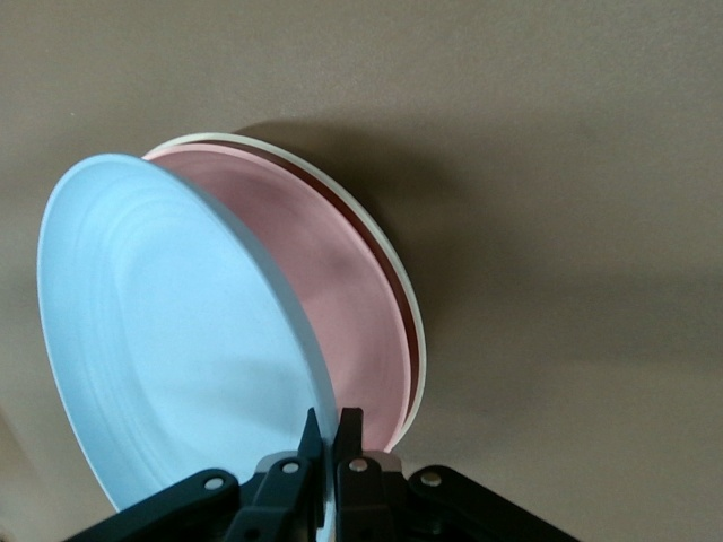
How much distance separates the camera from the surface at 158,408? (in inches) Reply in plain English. Maybe 9.1 inches.
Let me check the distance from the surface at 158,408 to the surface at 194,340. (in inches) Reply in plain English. Straight line: 2.2 inches.
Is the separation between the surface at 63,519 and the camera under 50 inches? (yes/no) Yes.
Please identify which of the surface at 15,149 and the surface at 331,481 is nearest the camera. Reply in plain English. Closer: the surface at 331,481
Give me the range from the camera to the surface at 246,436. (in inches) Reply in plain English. The surface at 246,436 sits about 8.0 inches away.
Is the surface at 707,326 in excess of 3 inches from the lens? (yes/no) Yes.
